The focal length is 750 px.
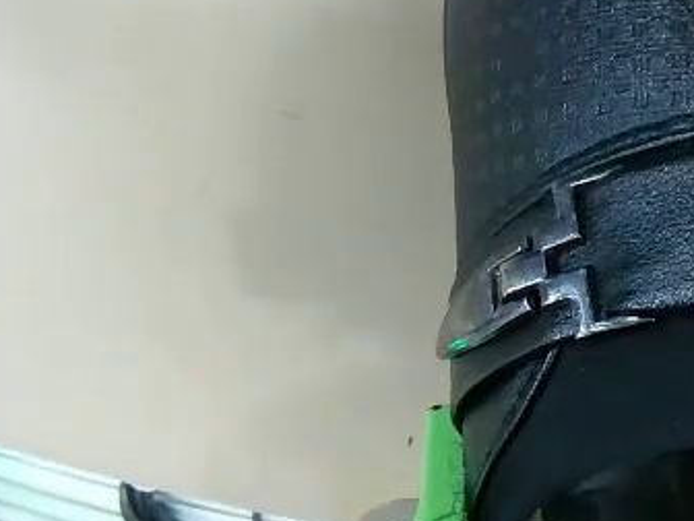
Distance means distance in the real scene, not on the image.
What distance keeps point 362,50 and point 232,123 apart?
0.041 m

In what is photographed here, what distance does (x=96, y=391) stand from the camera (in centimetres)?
25.8

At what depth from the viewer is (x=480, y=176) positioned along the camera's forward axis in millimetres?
119

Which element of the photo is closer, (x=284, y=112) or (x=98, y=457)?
(x=284, y=112)

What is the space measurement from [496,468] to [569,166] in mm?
43

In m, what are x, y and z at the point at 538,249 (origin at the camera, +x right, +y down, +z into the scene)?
(0.026, -0.002, 0.099)

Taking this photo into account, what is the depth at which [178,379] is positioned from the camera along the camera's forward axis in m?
0.247

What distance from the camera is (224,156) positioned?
204 mm

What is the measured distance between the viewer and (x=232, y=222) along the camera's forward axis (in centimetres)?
21.4

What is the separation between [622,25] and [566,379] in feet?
0.165

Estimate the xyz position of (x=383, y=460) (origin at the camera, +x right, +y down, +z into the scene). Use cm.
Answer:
(1.1, 6.8, 24.9)

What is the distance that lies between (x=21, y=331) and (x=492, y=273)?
20.1 centimetres

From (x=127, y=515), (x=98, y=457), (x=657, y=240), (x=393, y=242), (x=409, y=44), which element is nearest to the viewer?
(x=657, y=240)

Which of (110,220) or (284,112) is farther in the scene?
(110,220)

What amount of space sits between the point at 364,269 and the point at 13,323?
13.2 cm

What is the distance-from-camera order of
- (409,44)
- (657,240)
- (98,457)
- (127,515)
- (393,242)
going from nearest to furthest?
(657,240) < (409,44) < (393,242) < (98,457) < (127,515)

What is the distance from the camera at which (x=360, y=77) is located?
186 mm

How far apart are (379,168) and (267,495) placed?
13.6cm

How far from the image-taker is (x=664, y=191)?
8.8cm

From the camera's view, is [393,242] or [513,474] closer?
[513,474]

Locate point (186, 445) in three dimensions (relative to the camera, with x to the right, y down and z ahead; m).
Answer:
(-0.059, 0.066, 0.263)

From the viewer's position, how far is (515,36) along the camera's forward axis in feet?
0.371

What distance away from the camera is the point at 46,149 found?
0.703ft
